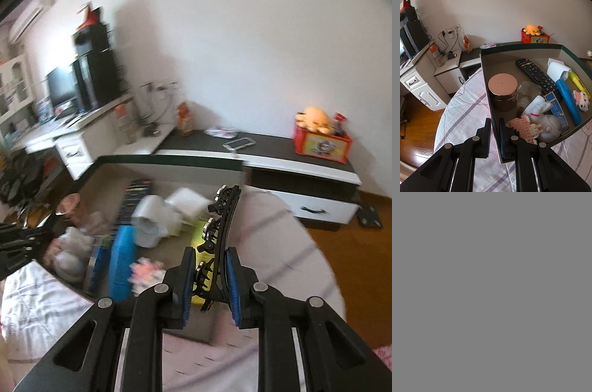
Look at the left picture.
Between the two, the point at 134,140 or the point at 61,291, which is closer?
the point at 61,291

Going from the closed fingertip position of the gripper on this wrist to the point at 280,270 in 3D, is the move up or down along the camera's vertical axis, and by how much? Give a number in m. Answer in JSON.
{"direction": "down", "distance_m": 0.041}

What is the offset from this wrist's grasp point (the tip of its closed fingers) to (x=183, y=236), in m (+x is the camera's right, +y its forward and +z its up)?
(-0.026, 0.110, -0.009)

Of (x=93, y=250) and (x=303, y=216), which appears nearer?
(x=93, y=250)

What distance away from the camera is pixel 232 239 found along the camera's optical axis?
0.746 ft

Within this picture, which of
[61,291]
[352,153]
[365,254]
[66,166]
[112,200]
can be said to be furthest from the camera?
[66,166]

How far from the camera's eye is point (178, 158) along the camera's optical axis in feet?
0.94

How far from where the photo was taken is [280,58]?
74.5cm

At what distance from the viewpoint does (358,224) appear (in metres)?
0.94

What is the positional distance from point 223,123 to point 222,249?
45.47 inches

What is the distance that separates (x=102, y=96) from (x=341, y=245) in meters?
1.74

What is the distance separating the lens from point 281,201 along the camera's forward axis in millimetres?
271

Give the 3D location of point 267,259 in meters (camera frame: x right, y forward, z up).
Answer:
(0.085, 0.201, -0.075)

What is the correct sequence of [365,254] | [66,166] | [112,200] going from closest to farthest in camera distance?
[112,200]
[365,254]
[66,166]

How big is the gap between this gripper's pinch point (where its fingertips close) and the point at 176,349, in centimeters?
11.4

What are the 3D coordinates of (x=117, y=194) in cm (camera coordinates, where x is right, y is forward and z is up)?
(-14.3, 31.4, 0.4)

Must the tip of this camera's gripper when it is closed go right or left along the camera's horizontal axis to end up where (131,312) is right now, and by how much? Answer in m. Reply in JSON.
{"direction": "left", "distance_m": 0.038}

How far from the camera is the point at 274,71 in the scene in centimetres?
81.0

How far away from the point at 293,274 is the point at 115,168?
341mm

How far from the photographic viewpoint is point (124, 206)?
0.27 m

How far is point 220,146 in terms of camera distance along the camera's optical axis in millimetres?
1005

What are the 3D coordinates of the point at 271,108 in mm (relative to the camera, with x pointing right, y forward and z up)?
(448, 974, 536)

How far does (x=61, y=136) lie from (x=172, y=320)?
120.6cm

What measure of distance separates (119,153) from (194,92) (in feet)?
1.97

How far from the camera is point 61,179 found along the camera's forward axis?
71.72 inches

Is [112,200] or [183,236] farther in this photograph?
[112,200]

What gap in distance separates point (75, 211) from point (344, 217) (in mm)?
1256
